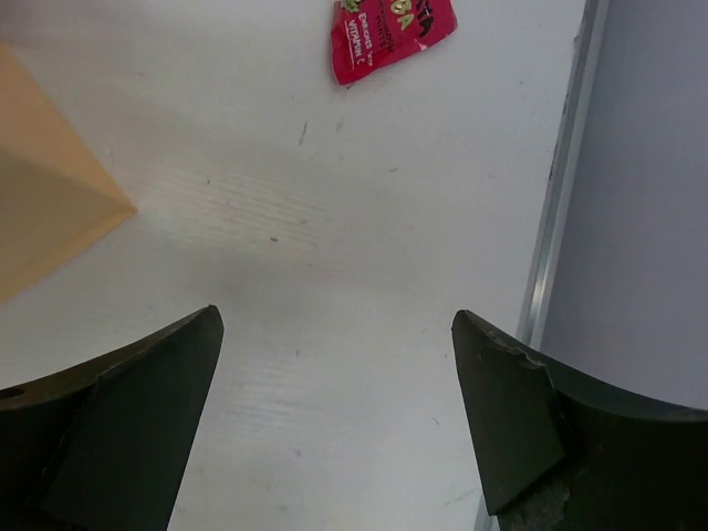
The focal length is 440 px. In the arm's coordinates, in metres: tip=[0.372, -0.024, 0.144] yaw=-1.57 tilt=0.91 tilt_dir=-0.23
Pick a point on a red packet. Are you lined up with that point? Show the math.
Red packet: at (377, 33)
Where the gripper would land if lowered straight down: (286, 296)
Error right in the image ≈ 0.052 m
Error up in the image ≈ 0.162 m
Image right, in the arm's axes = (cos(yaw), sin(yaw)) = (cos(-1.57), sin(-1.57)) = (0.001, -1.000)
Image up, in the arm's axes = (-sin(yaw), cos(yaw)) = (1.000, 0.001)
Move = error right × image right + error up × image up = 0.052 × (0.001, -1.000) + 0.162 × (1.000, 0.001) = (0.162, -0.052) m
New position = tip + move = (0.372, -0.024) + (0.162, -0.052) = (0.534, -0.076) m
Distance to move = √(0.162² + (-0.052)²) = 0.170 m
Lined up (within 0.02 m)? 0.170 ≥ 0.02, so no
